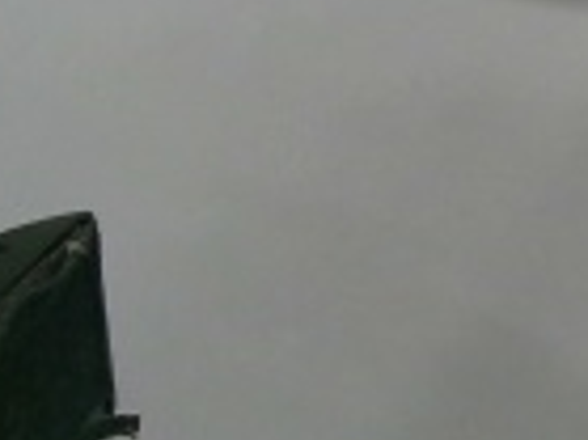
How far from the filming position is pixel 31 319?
0.264 ft

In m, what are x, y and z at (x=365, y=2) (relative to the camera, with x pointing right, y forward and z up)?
(0.016, 0.201, 0.048)

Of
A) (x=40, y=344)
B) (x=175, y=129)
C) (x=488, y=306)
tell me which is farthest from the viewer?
(x=175, y=129)

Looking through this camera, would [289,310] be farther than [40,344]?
Yes

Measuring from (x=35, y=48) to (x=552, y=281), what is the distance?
126 mm

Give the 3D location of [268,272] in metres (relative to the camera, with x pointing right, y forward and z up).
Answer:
(-0.004, 0.164, -0.009)

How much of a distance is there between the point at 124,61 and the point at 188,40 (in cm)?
1.4

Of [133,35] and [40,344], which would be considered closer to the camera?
[40,344]

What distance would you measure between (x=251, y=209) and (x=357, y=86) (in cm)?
3.5

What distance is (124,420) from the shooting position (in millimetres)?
136

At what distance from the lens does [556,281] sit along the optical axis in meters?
0.152

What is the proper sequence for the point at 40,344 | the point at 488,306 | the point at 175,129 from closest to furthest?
the point at 40,344, the point at 488,306, the point at 175,129

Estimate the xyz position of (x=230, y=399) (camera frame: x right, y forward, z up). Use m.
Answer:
(-0.010, 0.152, -0.029)

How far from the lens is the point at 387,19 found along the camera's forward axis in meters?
0.197

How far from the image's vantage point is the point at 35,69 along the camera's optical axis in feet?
0.682

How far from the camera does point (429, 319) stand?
0.153 meters

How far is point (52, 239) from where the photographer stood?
0.291 feet

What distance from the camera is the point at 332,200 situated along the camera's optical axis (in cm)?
17.1

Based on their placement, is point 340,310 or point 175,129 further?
point 175,129

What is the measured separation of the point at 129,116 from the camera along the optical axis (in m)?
0.194

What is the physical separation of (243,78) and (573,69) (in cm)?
6.8

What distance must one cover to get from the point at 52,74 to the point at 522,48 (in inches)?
3.95

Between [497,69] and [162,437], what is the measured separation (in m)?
0.095
